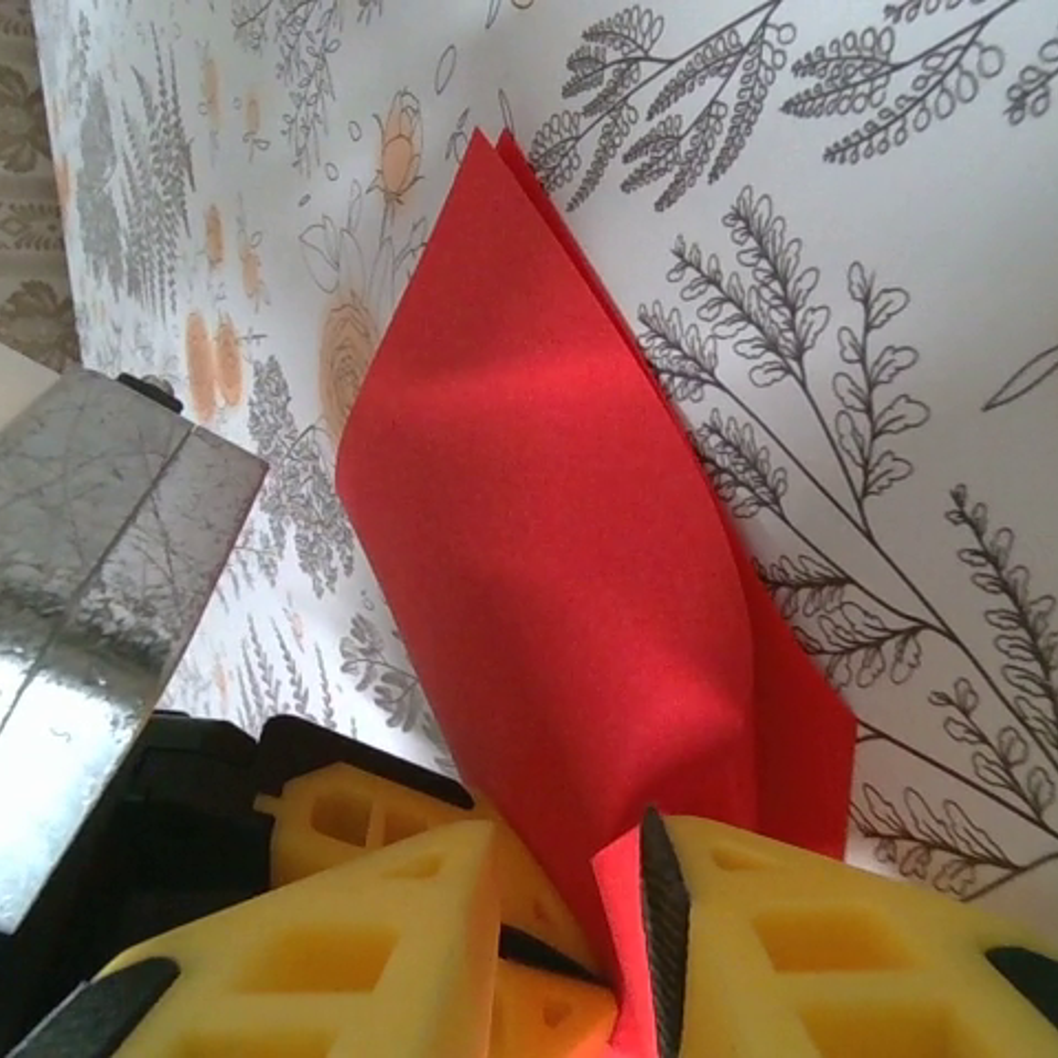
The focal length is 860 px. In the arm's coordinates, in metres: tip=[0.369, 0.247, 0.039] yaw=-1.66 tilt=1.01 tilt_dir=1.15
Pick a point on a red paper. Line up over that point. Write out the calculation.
Red paper: pixel (611, 666)
Going straight down, the gripper lands at: (740, 794)
Gap right in the image ≈ -0.024 m
Gap up in the image ≈ 0.011 m
Image right, in the arm's axes = (cos(yaw), sin(yaw)) = (cos(-1.66), sin(-1.66)) = (-0.089, -0.996)
Image up, in the arm's axes = (-sin(yaw), cos(yaw)) = (0.996, -0.089)
Move = gap right × image right + gap up × image up = -0.024 × (-0.089, -0.996) + 0.011 × (0.996, -0.089) = (0.013, 0.023) m
Goal = tip + move = (0.369, 0.247) + (0.013, 0.023) = (0.382, 0.270) m
Distance to move = √(0.013² + 0.023²) = 0.026 m
Lined up to begin with (within 0.02 m)? 0.026 ≥ 0.02, so no
